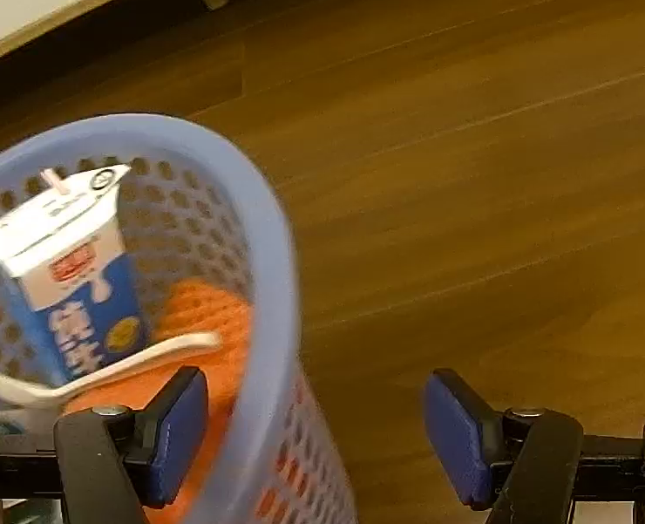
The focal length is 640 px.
**Is the spot at pixel (x=390, y=157) more distant from the camera than 130 centimeters?**
Nope

**Report the point-to-point distance between the spot at pixel (x=390, y=157) and the spot at pixel (x=378, y=9).**
Approx. 22.7 centimeters

**In this image, which is closer: the spot at pixel (x=549, y=314) or the spot at pixel (x=348, y=118)?**
The spot at pixel (x=549, y=314)

**Estimate the camera's range to the spot at pixel (x=396, y=23).**
Approx. 62.5 centimeters

**Is the spot at pixel (x=335, y=108) more than 30 centimeters from where the picture was taken?**
Yep

**Report the depth value at the spot at pixel (x=378, y=9).**
Approx. 65.2 centimeters

